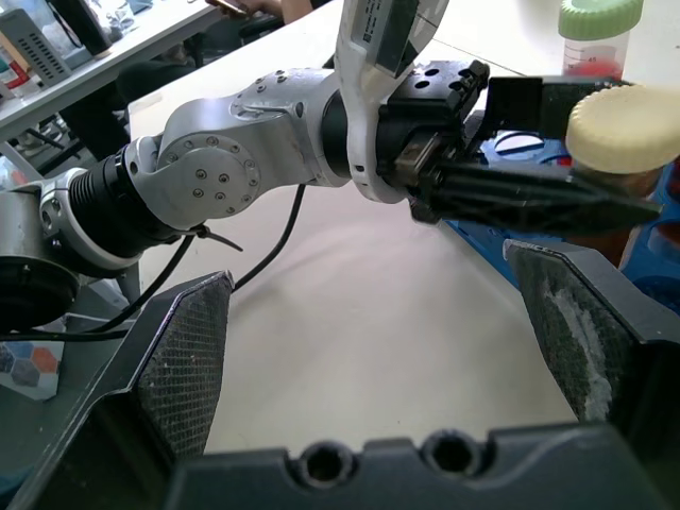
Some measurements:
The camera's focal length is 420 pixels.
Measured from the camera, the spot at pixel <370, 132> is 173 millimeters away.
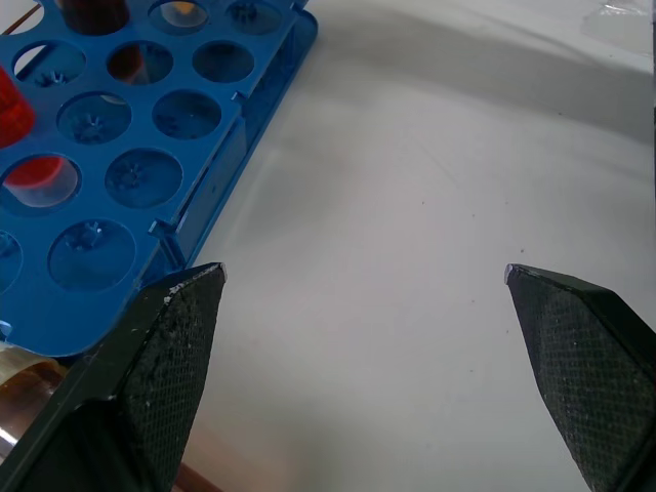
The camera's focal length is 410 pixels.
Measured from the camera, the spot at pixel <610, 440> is 64 millimeters away.
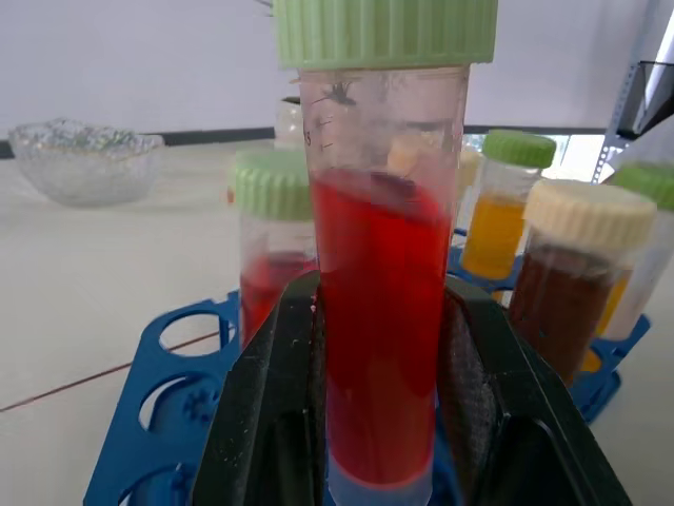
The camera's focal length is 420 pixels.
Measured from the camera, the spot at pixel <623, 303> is 175 millimeters away.
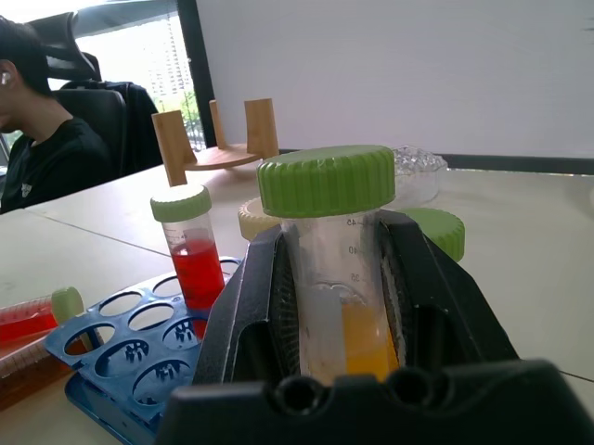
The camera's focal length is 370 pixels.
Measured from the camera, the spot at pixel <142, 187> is 700 millimeters away.
